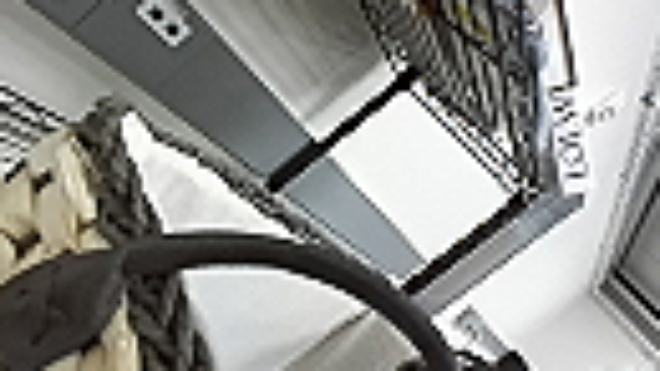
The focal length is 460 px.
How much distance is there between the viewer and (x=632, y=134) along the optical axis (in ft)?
6.285

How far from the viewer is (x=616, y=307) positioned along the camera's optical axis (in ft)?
14.020

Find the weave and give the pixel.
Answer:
(7, 251)

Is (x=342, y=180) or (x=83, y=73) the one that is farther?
(x=342, y=180)

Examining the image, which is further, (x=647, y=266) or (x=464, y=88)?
(x=647, y=266)

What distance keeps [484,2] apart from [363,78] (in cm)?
51.4

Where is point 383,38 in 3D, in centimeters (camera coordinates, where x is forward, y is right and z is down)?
(79.0, 9.3, -25.7)

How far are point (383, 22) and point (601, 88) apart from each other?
1.108m

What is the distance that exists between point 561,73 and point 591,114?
1296mm

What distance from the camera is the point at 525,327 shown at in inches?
163.19

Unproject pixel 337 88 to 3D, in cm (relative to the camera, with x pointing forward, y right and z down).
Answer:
(88.2, 1.5, -18.6)

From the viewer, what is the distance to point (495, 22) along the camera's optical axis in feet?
1.279

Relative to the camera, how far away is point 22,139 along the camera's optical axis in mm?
636

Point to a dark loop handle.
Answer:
(286,256)

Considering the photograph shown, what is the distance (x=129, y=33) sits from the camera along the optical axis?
57.7 centimetres

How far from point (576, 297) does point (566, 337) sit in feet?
1.429

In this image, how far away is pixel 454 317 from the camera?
2.632 metres

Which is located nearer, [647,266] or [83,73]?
[83,73]

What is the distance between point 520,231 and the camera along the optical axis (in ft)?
6.897
